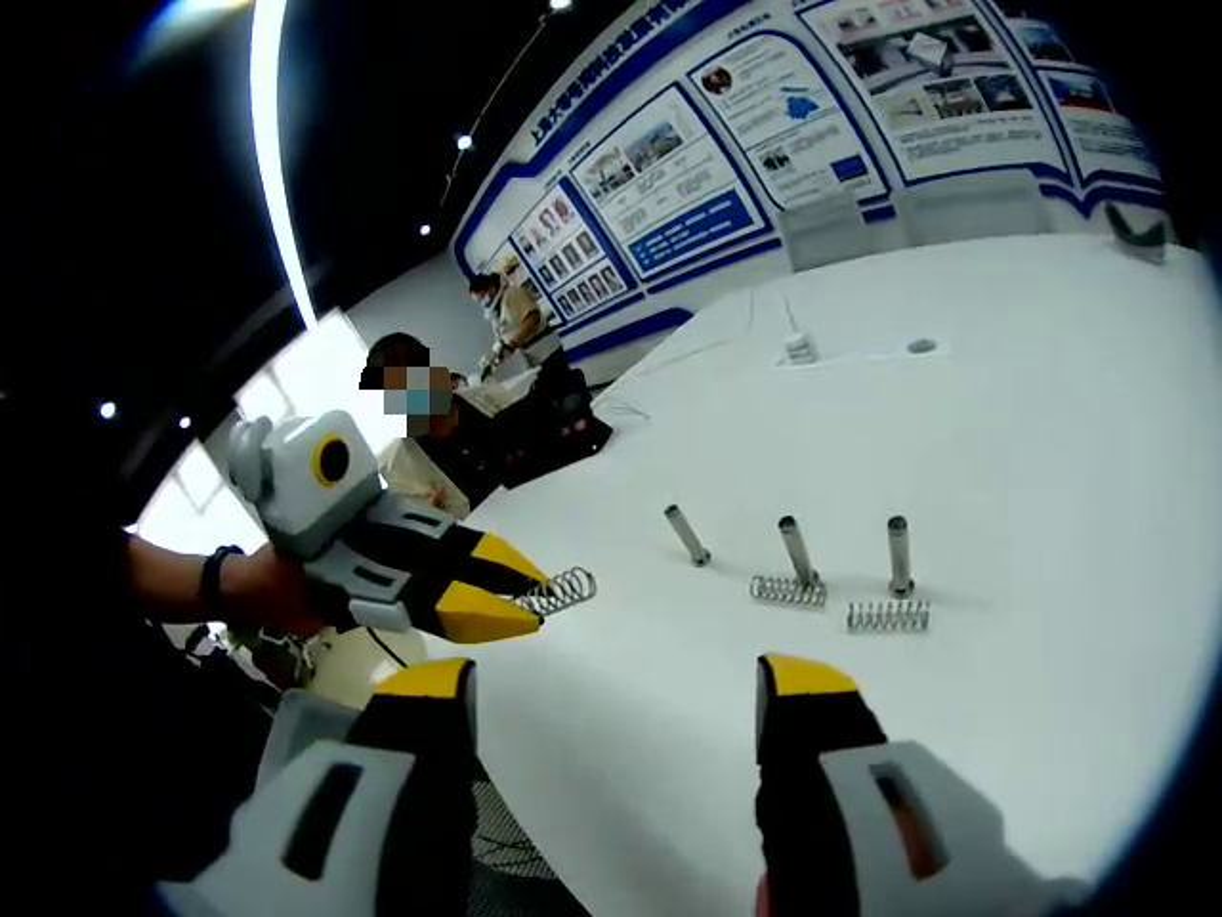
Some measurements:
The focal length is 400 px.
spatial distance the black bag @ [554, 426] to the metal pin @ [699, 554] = 0.427m
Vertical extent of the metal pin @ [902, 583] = 0.057m
